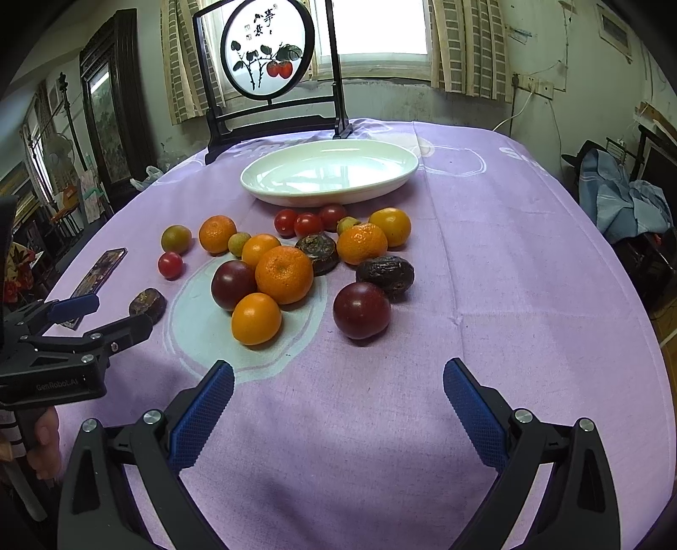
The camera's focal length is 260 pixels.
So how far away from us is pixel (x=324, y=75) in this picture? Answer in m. 0.864 m or so.
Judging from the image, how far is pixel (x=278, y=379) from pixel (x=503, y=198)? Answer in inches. Roughly 13.7 in.
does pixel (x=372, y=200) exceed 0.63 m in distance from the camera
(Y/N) N
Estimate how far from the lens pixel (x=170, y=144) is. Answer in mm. 1206 mm from the camera.
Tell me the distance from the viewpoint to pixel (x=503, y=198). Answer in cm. I'd say 29.2 cm.
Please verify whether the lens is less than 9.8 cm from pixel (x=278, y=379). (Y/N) N
